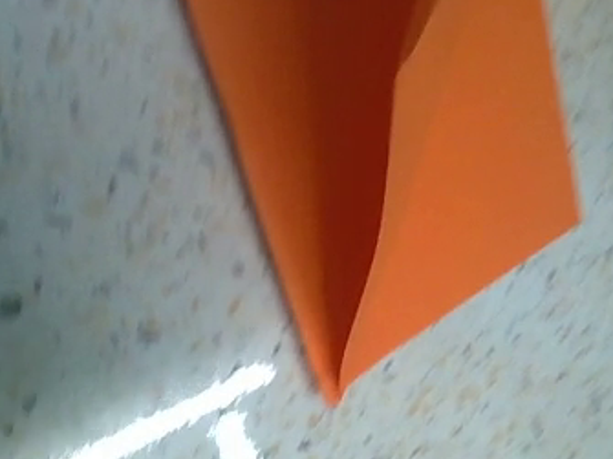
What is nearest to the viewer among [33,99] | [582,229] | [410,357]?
[33,99]

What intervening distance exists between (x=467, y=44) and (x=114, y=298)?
0.318 ft

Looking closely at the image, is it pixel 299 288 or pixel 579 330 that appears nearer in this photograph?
pixel 299 288

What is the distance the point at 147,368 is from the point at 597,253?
133mm

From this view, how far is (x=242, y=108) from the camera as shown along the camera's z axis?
130 millimetres

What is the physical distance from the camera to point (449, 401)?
16.9 centimetres

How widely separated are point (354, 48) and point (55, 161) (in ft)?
0.211

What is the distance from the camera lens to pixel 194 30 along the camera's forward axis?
0.124 metres

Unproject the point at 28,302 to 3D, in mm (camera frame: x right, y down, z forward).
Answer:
(-44, 12, 109)

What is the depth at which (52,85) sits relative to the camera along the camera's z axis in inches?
4.32

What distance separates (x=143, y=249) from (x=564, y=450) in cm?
13.9

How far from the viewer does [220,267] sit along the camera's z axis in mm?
130

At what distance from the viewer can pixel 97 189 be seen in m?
0.115

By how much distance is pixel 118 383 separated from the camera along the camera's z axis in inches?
4.69

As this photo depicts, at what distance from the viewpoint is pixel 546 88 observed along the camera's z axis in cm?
18.1

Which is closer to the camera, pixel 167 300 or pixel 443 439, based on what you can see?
pixel 167 300

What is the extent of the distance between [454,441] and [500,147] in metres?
0.071

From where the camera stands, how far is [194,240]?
126mm

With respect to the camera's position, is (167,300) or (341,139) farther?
(341,139)

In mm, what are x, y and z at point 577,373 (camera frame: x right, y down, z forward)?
(74, 40, 200)

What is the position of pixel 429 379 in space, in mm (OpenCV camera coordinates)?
(28, 35, 165)

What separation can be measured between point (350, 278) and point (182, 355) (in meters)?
0.040

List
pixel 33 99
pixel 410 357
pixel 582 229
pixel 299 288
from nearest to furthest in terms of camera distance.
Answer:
pixel 33 99
pixel 299 288
pixel 410 357
pixel 582 229
